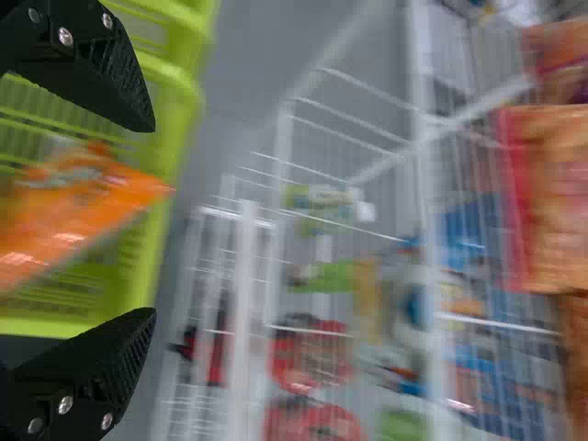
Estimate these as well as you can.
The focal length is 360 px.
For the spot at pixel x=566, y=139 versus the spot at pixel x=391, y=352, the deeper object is the spot at pixel x=391, y=352.
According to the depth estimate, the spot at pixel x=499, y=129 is 34 cm from the camera.
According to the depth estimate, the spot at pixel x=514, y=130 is 33 cm from the camera.
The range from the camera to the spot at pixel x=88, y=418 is 10 cm.
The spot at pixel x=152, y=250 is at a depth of 30 cm.
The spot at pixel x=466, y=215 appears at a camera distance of 43 cm.
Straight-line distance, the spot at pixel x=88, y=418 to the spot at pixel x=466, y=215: 43 cm.
